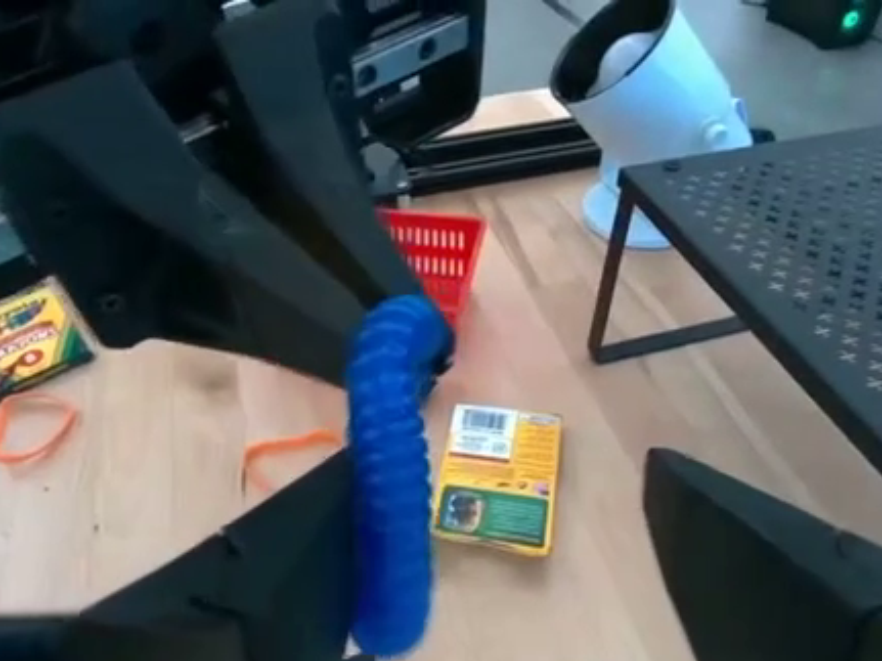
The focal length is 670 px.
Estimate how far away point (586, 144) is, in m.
0.679
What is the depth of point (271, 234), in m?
0.118
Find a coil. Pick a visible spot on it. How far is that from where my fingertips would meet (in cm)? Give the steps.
Where the fingertips would meet: pixel (518, 479), depth ≈ 10.9 cm
Coil: pixel (391, 471), depth ≈ 9.5 cm
Ahead = object depth − fingertip depth = 9.5 − 10.9 = -1.4 cm
Right of the fingertips ≈ -1.9 cm
Down from the fingertips ≈ -0.3 cm
Straight-line distance = √(ahead² + right² + down²) = √((-1.4)² + (-1.9)² + (-0.3)²) = 2.4 cm
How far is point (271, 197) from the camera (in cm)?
13.5
